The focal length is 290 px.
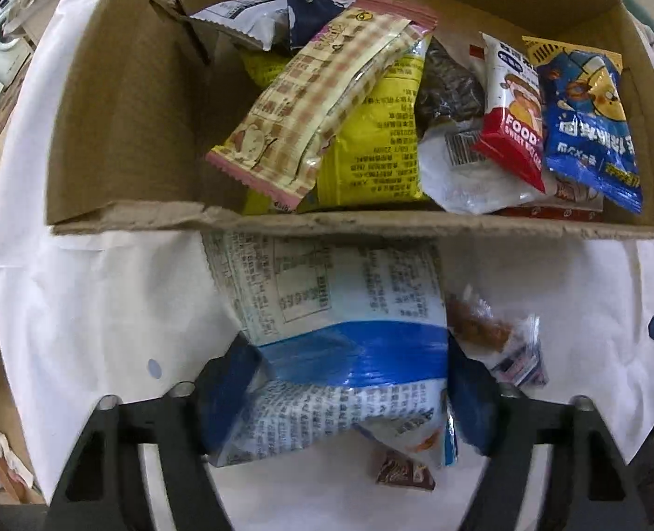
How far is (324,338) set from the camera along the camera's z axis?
73 millimetres

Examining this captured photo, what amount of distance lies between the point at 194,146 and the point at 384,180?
0.302 feet

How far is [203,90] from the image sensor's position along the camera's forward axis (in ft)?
0.404

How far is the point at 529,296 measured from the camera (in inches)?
5.37

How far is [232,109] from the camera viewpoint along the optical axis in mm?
126

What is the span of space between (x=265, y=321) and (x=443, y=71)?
0.469 ft

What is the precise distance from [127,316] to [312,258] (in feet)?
0.353

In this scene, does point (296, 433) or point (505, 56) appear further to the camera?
point (505, 56)

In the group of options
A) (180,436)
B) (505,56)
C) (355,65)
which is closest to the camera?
(180,436)

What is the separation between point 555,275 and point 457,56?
15.0cm

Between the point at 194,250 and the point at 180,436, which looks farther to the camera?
the point at 194,250

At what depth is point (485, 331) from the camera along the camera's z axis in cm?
12.4

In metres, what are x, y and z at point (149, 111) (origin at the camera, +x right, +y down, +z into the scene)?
(-0.062, -0.052, 0.075)

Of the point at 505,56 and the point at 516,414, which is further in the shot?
the point at 505,56

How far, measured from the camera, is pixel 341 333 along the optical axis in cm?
7.2

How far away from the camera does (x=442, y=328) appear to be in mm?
81

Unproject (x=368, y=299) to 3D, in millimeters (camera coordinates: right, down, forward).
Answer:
(11, 9, 77)

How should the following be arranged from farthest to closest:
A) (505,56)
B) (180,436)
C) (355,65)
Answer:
(505,56)
(355,65)
(180,436)

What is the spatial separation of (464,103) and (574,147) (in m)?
0.063

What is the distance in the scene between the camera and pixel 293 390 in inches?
2.88

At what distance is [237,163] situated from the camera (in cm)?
8.0

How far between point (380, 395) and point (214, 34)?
19.2 centimetres

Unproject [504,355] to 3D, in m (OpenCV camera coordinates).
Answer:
(0.096, 0.050, 0.129)
